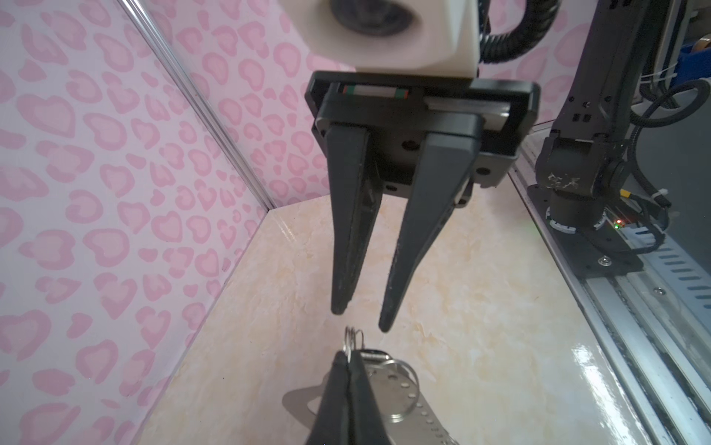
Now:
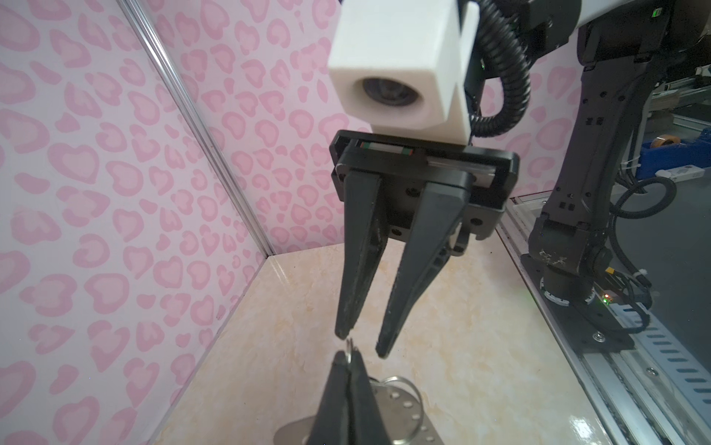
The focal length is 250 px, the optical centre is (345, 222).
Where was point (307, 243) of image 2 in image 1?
[307, 194]
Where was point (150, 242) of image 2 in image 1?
[143, 198]
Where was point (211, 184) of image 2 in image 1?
[201, 136]
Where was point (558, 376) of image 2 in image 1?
[557, 302]
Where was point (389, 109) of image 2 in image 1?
moved
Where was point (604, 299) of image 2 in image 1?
[616, 225]
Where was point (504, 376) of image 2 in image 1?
[500, 305]
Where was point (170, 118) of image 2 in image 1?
[145, 64]
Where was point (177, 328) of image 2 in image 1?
[184, 279]
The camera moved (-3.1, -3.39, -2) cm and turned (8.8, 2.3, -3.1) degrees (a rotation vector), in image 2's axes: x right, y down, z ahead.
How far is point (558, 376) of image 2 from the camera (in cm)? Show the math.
In image 1: (557, 302)
Lens distortion: small, but non-square pixels can throw off triangulation
Depth ≈ 34.7 cm
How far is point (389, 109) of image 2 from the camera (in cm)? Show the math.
In image 1: it moved, so can't triangulate
Depth ≈ 8.2 cm
